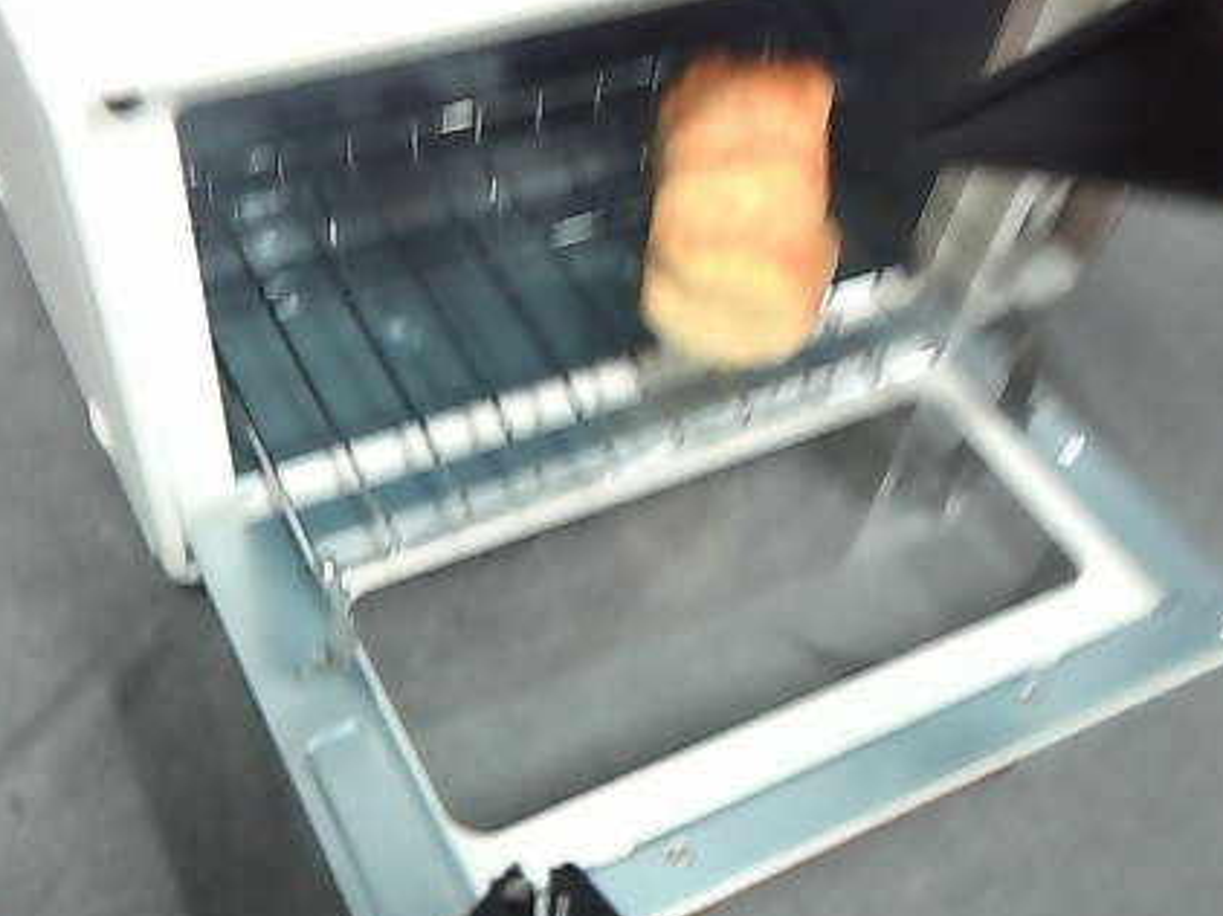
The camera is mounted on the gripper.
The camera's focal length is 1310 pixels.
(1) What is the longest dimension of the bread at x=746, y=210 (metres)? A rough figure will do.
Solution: Looks like 0.09 metres.
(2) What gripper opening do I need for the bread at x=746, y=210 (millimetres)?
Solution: That'd be about 54 millimetres.
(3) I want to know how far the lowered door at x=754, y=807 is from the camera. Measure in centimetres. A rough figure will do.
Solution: Looks like 36 centimetres.
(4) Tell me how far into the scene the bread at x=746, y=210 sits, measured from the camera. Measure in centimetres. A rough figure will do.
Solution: 38 centimetres from the camera.
